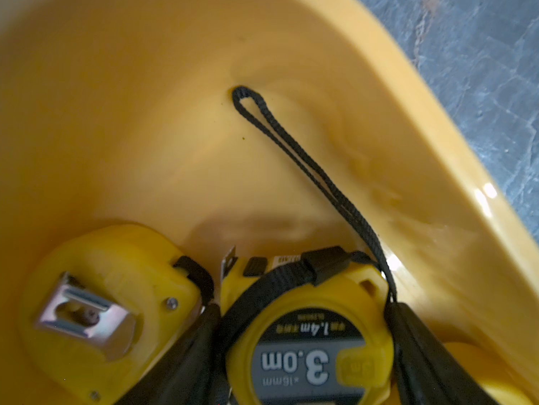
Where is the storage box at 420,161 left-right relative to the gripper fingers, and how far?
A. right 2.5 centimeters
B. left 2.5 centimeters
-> A
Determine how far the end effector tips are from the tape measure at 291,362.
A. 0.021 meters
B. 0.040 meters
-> A
